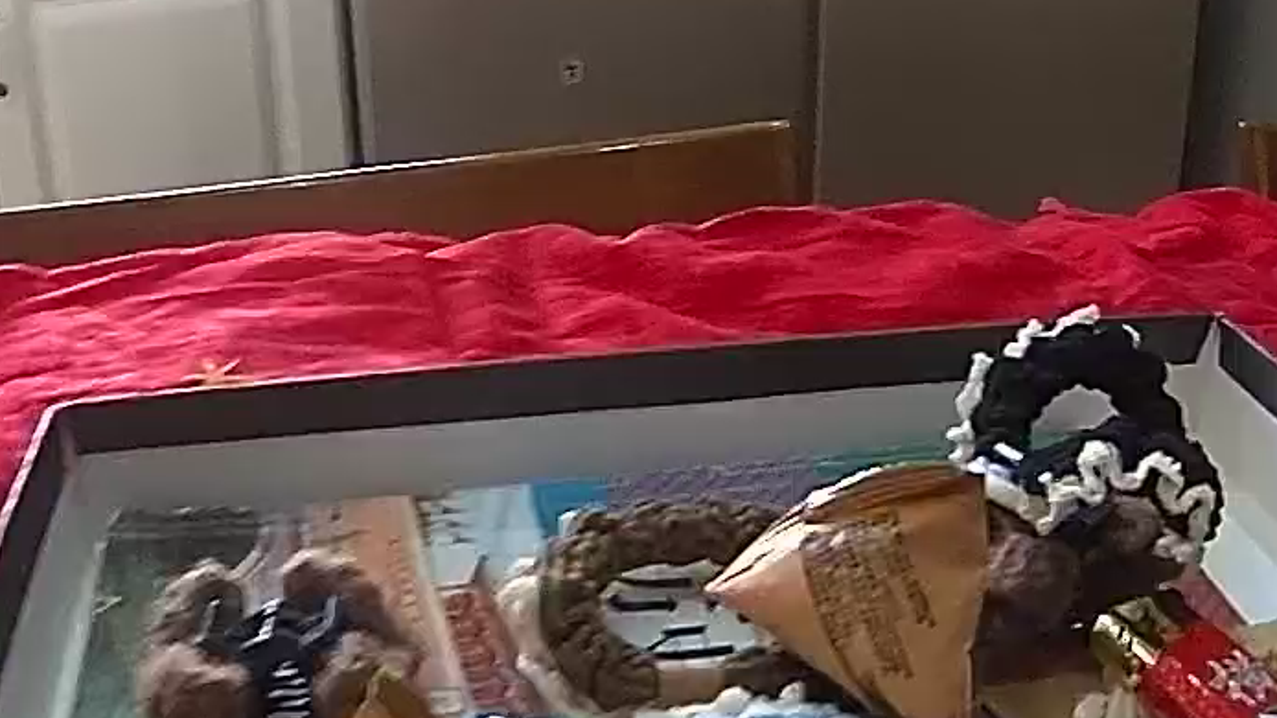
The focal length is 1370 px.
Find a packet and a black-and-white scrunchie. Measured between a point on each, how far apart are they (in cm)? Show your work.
Packet: pixel (862, 582), depth ~ 24.0 cm
Black-and-white scrunchie: pixel (1055, 483), depth ~ 25.4 cm
Offset in the image plane ~ 4.7 cm
Depth offset = 25.4 - 24.0 = 1.4 cm
Total distance = sqrt(offset in the image plane**2 + depth offset**2) = sqrt(4.7**2 + 1.4**2) = 4.9 cm
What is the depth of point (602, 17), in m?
1.265
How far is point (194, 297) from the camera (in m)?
0.458
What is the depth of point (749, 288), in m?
0.457
